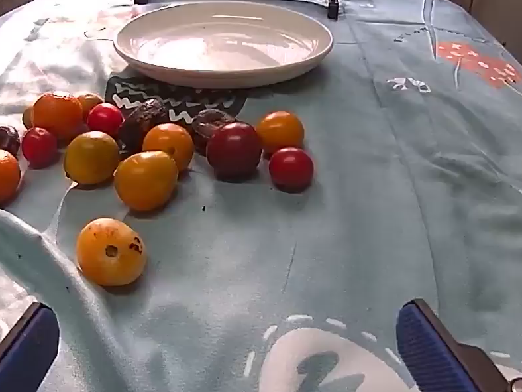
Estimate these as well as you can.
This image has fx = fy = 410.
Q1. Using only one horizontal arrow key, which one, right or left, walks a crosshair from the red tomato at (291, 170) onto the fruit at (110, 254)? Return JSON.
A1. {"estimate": "left"}

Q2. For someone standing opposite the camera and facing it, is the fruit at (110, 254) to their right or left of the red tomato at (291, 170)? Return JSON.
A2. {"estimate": "right"}

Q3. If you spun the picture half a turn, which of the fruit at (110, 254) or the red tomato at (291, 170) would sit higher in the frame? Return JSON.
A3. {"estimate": "the fruit"}

